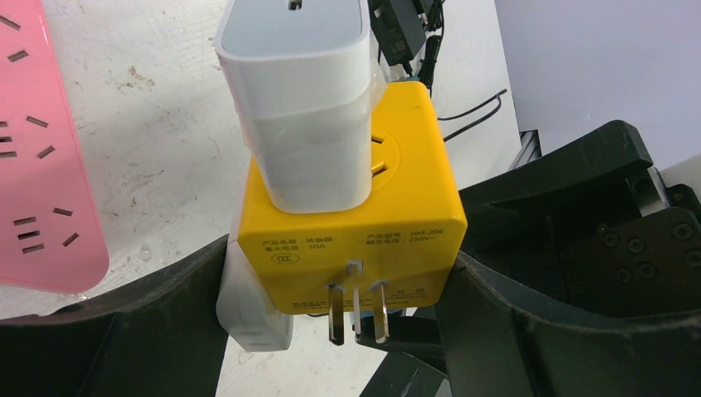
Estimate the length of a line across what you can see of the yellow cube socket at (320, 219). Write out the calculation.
True size ≈ 6.1 cm
Edge pixels: (240, 243), (454, 181)
Apparent size = √((454 - 240)² + (243 - 181)²) = 223 px
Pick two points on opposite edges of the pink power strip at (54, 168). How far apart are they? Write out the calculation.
True size ≈ 11.0 cm
Edge pixels: (54, 55), (54, 291)
Apparent size = 291 - 55 = 236 px
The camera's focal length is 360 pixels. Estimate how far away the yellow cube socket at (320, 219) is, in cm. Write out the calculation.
Depth = focal length · true size / apparent size = 360 · 6.1 / 223 = 9.8 cm
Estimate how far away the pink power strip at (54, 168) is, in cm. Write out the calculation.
Depth = focal length · true size / apparent size = 360 · 11.0 / 236 = 16.8 cm
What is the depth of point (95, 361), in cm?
6.4
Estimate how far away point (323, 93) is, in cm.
6.8
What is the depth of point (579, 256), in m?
0.151
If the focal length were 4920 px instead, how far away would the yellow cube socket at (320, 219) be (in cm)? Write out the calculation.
Depth = focal length · true size / apparent size = 4920 · 6.1 / 223 = 134.6 cm
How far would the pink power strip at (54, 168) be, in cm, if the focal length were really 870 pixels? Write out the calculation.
Depth = focal length · true size / apparent size = 870 · 11.0 / 236 = 40.6 cm
